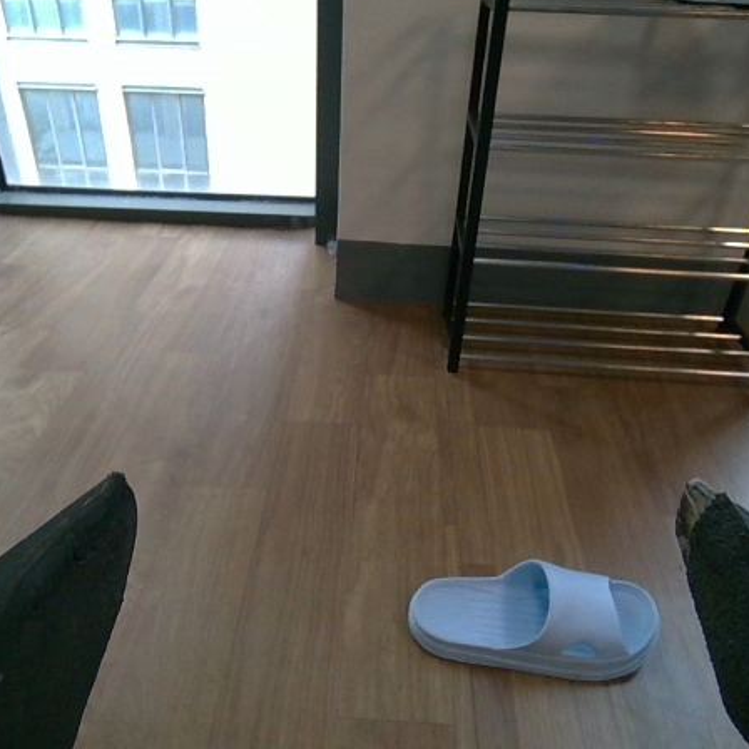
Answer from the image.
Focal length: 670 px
| gripper opening for the pale blue slide sandal seen at (x=547, y=619) (mm) | 101 |
| the pale blue slide sandal seen at (x=547, y=619) real-world length (mm) | 227 |
